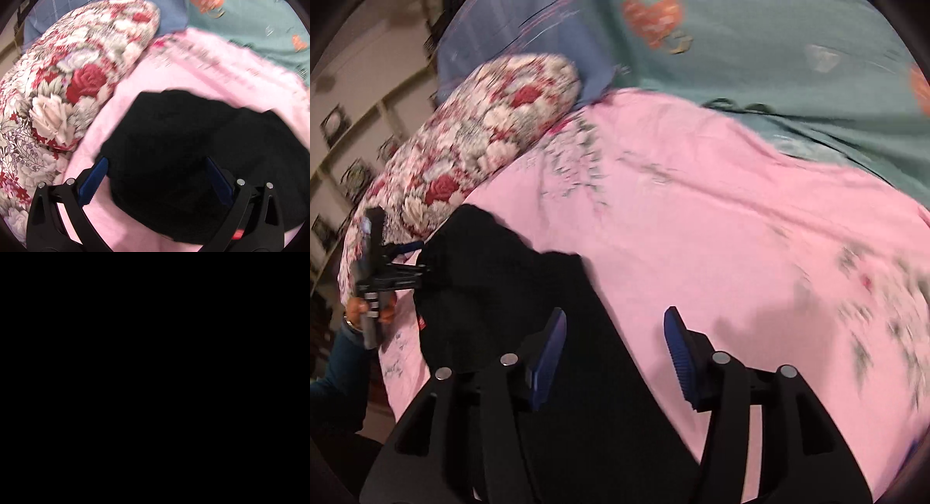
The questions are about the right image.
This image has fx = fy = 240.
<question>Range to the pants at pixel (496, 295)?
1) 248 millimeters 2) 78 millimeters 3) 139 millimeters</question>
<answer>1</answer>
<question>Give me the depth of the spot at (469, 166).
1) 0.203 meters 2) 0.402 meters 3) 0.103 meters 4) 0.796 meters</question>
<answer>2</answer>
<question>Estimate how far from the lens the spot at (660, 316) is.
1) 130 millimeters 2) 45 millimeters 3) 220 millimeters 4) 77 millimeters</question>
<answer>3</answer>
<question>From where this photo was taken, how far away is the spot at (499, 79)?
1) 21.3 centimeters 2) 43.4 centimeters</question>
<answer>2</answer>
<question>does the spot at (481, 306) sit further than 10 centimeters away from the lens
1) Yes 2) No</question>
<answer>1</answer>
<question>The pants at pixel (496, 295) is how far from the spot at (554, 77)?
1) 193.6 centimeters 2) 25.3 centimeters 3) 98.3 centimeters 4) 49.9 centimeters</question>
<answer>4</answer>
